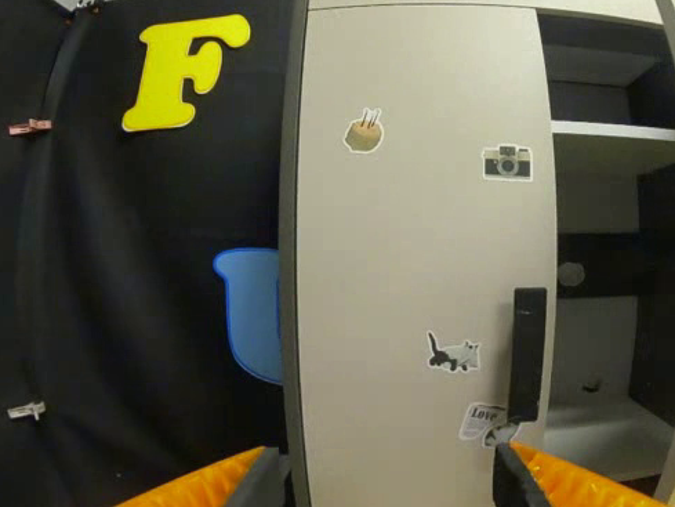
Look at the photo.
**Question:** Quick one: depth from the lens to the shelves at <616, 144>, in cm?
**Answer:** 44.7 centimetres

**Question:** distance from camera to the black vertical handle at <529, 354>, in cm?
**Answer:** 36.3 centimetres

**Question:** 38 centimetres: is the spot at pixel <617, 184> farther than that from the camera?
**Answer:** yes

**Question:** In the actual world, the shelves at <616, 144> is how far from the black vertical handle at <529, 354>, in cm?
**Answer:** 31.7 centimetres

